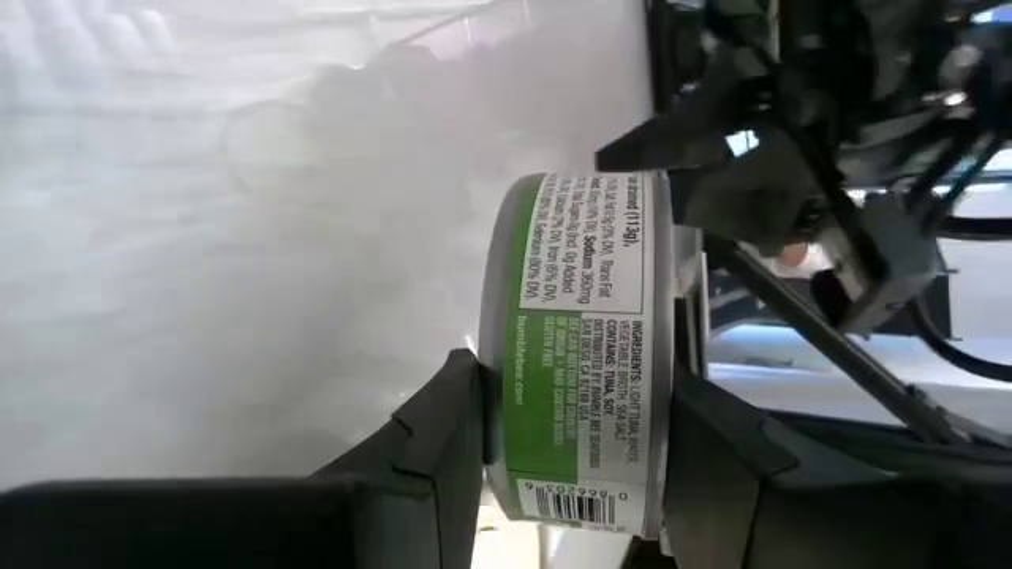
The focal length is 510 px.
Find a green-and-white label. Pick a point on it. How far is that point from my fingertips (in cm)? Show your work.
Where the fingertips would meet: pixel (558, 378), depth ≈ 11.0 cm
Green-and-white label: pixel (577, 376), depth ≈ 8.6 cm
Ahead = object depth - fingertip depth = 8.6 - 11.0 = -2.4 cm
Right of the fingertips ≈ 0.1 cm
Down from the fingertips ≈ -0.4 cm
Straight-line distance = √(ahead² + right² + down²) = √((-2.4)² + 0.1² + (-0.4)²) = 2.4 cm
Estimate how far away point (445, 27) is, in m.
0.201
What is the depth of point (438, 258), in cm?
20.3
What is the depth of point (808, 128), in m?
0.213
